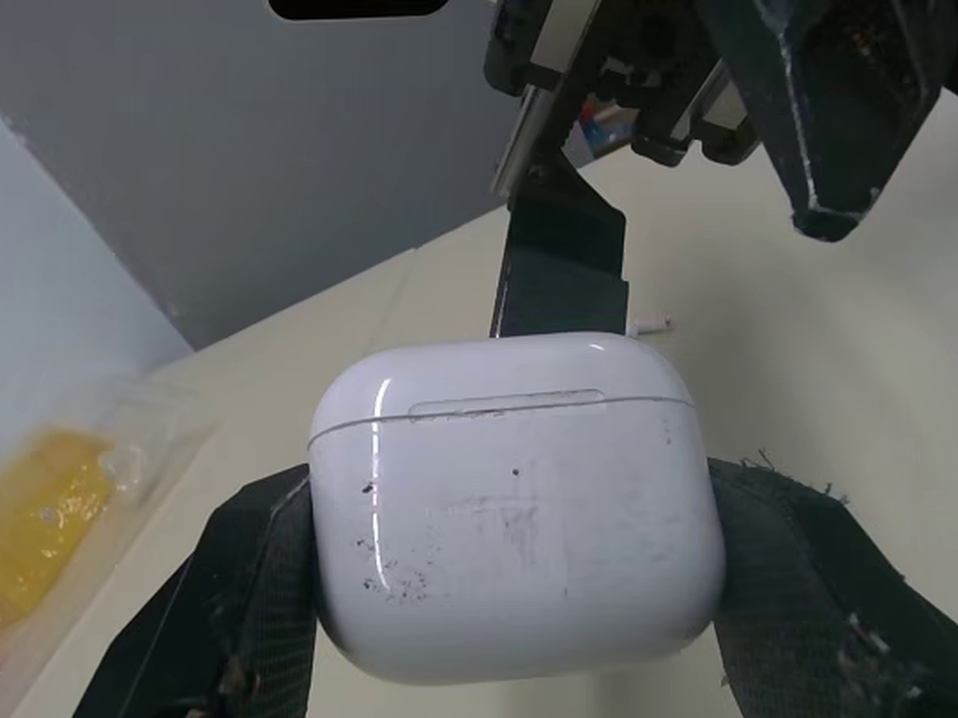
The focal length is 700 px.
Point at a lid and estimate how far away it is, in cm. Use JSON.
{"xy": [543, 370], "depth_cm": 8.8}
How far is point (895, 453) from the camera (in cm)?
21.5
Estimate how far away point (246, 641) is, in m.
0.06
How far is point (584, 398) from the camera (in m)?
0.09
